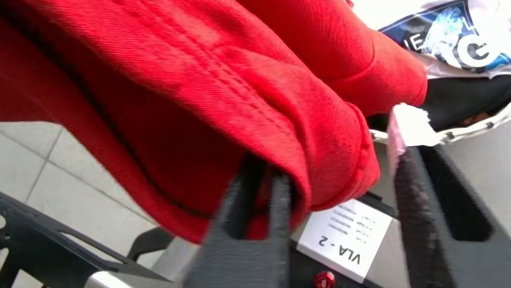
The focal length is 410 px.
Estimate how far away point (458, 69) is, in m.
0.474
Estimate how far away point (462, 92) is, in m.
0.479
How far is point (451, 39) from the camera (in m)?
0.473
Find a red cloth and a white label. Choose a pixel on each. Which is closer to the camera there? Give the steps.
Red cloth: pixel (138, 26), depth ~ 8.4 cm
White label: pixel (345, 229), depth ~ 55.5 cm
Comparison: 8.4 < 55.5
Closer: red cloth
